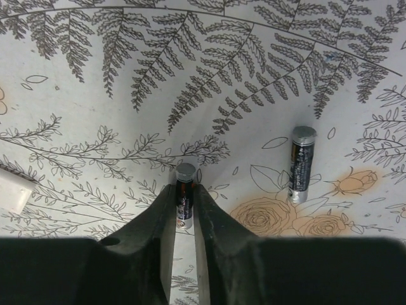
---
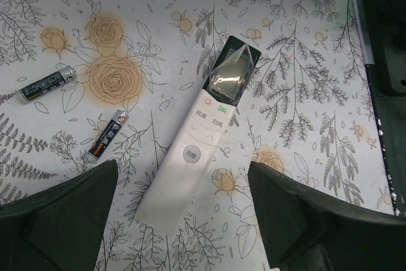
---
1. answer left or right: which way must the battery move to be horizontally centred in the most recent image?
Right.
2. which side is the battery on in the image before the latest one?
Right.
